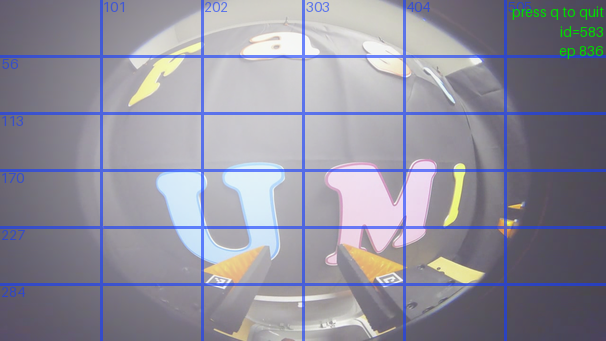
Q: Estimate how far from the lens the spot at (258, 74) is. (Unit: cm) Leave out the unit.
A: 29
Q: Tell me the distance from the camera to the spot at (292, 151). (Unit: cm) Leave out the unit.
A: 31
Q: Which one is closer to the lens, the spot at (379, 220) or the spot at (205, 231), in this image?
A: spot at (205, 231)
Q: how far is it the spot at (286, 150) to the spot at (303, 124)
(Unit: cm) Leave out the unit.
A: 7
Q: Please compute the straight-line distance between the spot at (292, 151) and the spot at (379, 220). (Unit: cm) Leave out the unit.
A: 29
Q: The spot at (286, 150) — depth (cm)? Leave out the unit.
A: 30
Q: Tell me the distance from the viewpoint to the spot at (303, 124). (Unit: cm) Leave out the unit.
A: 31
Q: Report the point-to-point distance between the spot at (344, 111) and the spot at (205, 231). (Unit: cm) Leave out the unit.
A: 46
